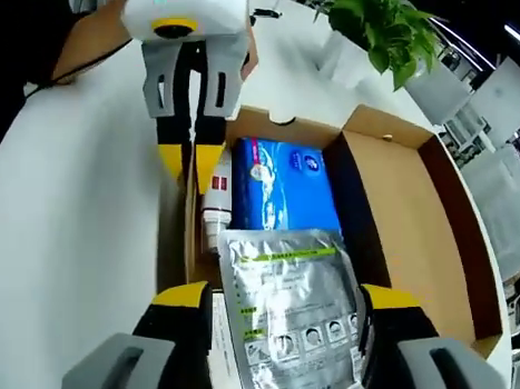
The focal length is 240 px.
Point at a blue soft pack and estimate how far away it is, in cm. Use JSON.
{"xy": [282, 186], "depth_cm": 23.0}
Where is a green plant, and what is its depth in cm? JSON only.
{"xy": [368, 11], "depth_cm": 38.3}
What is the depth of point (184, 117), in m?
0.174
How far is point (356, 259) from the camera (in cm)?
21.3
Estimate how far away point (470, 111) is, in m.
2.152
